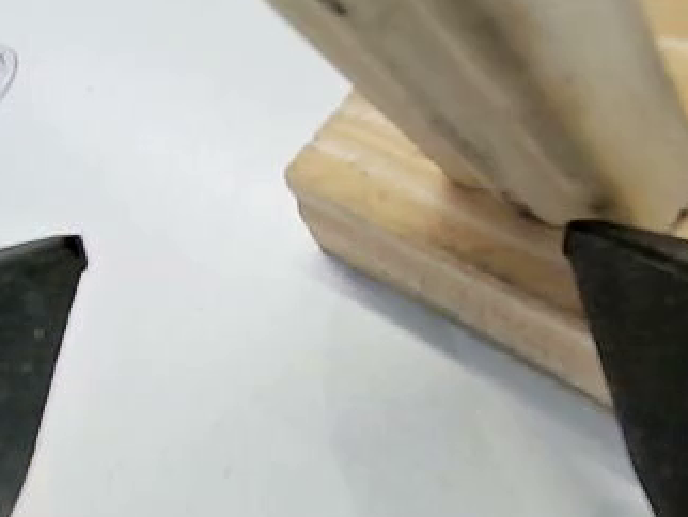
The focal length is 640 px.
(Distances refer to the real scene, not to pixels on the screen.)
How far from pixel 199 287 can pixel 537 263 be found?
9.6 centimetres

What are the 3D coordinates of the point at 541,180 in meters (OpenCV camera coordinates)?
(0.030, -0.012, 0.101)

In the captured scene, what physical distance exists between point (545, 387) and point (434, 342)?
2.5cm

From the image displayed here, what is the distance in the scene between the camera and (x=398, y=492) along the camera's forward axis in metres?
0.14

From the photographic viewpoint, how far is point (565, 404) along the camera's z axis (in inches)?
5.45

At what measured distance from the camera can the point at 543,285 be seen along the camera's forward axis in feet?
0.40

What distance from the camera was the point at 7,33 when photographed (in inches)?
12.19

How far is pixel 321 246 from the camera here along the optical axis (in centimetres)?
17.4

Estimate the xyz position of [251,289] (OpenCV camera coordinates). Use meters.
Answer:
(-0.025, 0.008, 0.175)

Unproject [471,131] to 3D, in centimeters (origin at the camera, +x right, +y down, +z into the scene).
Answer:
(1.8, -1.9, 9.5)

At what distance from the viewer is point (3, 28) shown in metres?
0.31

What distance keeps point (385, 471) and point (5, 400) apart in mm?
87

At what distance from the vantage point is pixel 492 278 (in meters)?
0.12

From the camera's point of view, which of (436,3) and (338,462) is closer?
(436,3)

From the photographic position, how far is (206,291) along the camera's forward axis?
179mm

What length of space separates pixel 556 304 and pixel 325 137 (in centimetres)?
6.9

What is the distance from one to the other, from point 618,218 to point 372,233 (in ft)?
0.17

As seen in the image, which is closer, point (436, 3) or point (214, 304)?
point (436, 3)

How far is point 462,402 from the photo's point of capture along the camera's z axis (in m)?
0.14

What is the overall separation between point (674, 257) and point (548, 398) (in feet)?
0.23
